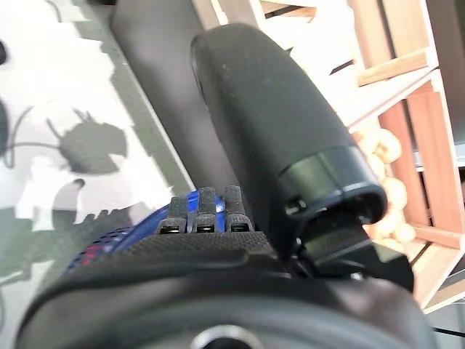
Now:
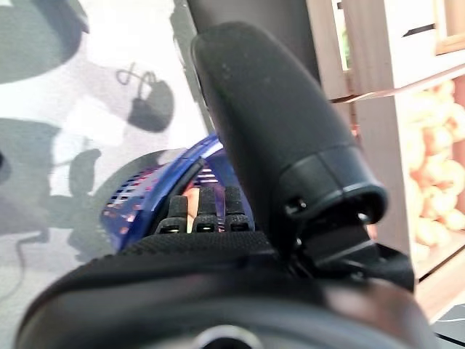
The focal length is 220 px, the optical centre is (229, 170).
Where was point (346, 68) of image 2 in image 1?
hidden
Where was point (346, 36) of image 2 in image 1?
hidden
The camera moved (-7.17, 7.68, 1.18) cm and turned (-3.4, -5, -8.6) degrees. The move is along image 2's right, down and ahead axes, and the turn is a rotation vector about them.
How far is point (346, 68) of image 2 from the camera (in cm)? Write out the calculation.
Match in image 1: hidden, so can't triangulate
Depth by eye ≈ 34.8 cm
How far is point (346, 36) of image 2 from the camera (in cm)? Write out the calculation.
Match in image 1: hidden, so can't triangulate
Depth by eye ≈ 32.9 cm
